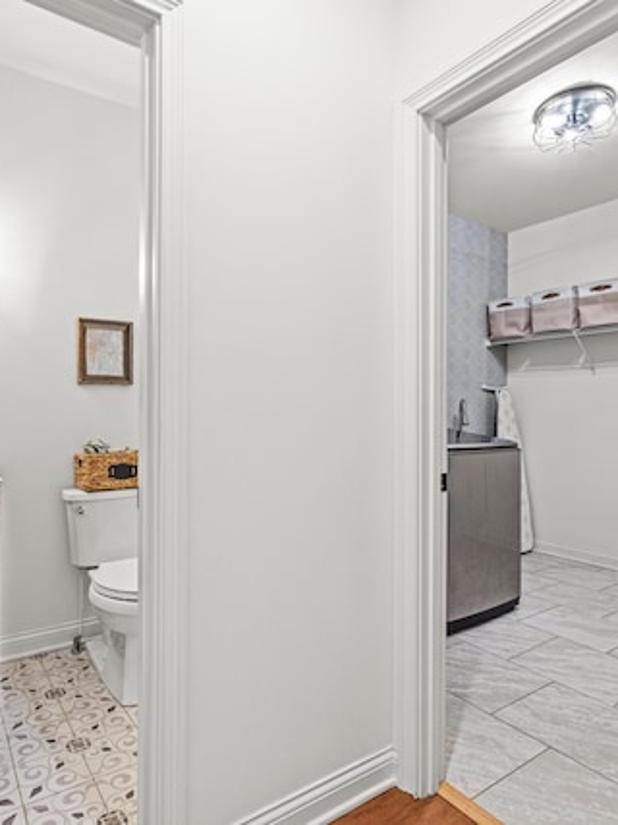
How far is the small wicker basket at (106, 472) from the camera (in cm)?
251.6
